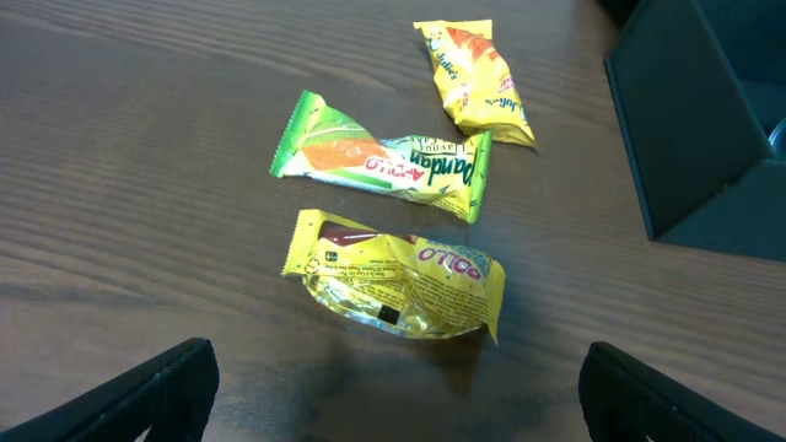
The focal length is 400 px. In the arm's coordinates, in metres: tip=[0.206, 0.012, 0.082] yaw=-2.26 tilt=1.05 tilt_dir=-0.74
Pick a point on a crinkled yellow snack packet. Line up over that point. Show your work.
Crinkled yellow snack packet: at (415, 286)
Going straight down, the gripper lands at: (371, 418)
Gap right in the image ~ 0.016 m
Gap up in the image ~ 0.052 m
Image right, in the arm's axes = (cos(yaw), sin(yaw)) = (cos(-2.26), sin(-2.26)) = (-0.636, -0.772)
Image up, in the arm's axes = (-sin(yaw), cos(yaw)) = (0.772, -0.636)
Move = gap right * image right + gap up * image up = 0.016 * (-0.636, -0.772) + 0.052 * (0.772, -0.636) = (0.030, -0.045) m
New position = tip + move = (0.206, 0.012) + (0.030, -0.045) = (0.236, -0.033) m
Length of the move = sqrt(0.030**2 + (-0.045)**2) = 0.054 m
Already lined up (within 0.02 m)? 0.054 >= 0.02, so no
